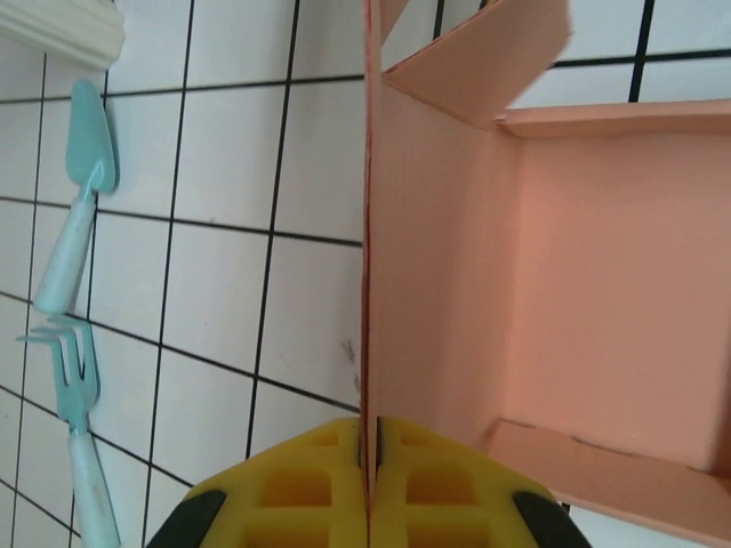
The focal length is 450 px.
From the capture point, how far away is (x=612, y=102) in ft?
0.680

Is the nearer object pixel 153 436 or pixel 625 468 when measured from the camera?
pixel 625 468

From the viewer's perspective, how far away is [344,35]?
0.905ft

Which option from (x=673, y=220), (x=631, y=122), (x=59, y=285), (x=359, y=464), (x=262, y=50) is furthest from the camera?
(x=59, y=285)

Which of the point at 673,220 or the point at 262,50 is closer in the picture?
the point at 673,220

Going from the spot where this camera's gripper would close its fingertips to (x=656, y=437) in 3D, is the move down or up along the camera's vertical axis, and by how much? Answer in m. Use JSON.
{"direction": "down", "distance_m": 0.037}

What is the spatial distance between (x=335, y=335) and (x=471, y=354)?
11.6 centimetres

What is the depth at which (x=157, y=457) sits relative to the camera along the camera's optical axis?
36.1cm

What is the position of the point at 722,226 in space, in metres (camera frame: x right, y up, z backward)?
(0.147, 0.021, -0.183)

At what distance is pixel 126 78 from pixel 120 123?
0.038m

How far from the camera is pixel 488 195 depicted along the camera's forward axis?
184mm

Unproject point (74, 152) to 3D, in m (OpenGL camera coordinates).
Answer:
(-0.253, 0.109, -0.392)

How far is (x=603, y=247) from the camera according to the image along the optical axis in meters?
0.205

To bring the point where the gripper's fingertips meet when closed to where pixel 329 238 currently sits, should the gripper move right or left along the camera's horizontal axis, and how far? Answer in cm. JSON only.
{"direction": "left", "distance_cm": 2.2}

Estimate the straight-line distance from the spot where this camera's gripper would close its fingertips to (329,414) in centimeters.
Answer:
19.8

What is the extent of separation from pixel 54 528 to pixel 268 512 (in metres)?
0.517

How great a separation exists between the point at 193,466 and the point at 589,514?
0.891 feet

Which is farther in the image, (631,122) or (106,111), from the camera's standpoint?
(106,111)

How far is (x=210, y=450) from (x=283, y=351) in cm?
10.5

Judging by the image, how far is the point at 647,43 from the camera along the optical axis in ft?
0.658

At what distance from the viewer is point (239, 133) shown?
1.037ft

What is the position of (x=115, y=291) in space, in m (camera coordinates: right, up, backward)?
(-0.211, -0.013, -0.383)

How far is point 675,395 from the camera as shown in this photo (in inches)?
7.65

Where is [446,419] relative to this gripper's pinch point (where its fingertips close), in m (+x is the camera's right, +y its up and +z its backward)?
(0.029, -0.018, -0.072)

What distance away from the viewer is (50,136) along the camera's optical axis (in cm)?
42.9

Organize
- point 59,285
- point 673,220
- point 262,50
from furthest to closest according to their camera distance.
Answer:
point 59,285 > point 262,50 > point 673,220

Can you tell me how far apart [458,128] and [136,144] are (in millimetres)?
314
